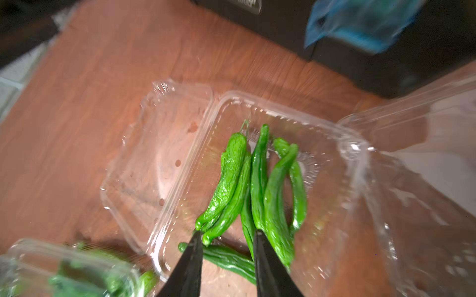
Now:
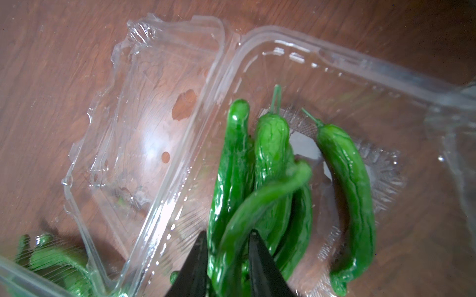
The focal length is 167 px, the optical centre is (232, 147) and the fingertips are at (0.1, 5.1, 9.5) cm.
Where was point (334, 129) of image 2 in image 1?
[280, 139]
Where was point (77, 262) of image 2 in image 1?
[112, 255]
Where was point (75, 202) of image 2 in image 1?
[110, 201]
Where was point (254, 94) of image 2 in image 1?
[230, 123]
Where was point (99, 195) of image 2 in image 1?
[125, 198]
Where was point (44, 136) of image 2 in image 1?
[84, 165]
